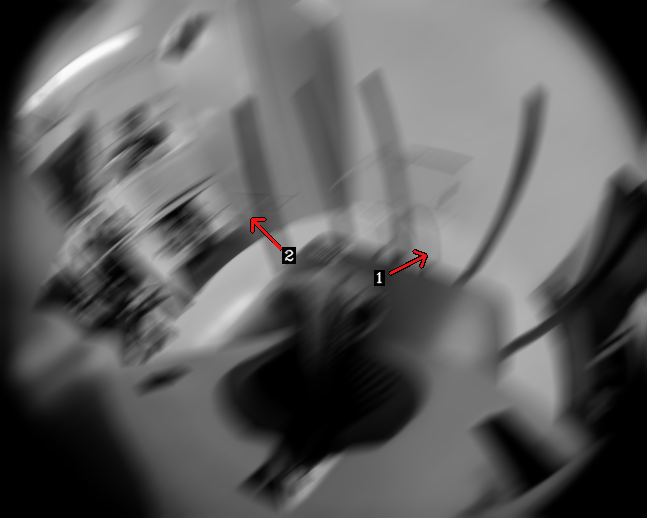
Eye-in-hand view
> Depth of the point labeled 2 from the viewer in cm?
61.6
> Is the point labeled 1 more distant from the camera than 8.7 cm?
Yes
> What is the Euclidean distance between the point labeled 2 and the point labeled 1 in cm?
63.7
